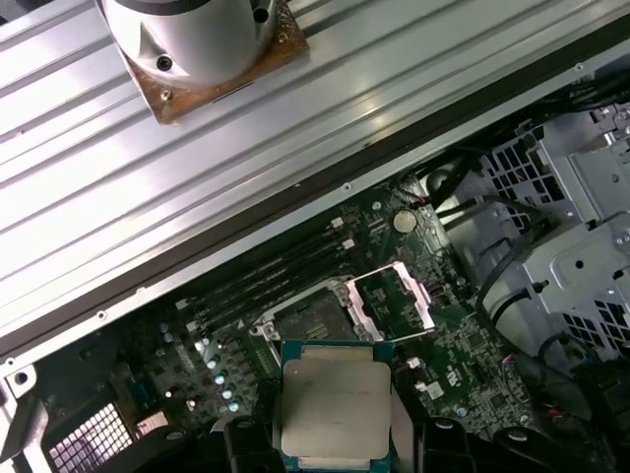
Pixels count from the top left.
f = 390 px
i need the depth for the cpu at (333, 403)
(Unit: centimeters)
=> Somewhere near 15.2 centimeters.
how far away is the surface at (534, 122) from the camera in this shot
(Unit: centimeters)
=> Maybe 28.3 centimeters.
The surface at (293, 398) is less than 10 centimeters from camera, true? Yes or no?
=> no
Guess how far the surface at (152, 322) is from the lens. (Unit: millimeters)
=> It's roughly 340 millimeters from the lens.
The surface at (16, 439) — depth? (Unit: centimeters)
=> Around 19.9 centimeters.
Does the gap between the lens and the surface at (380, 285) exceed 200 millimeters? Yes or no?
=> yes
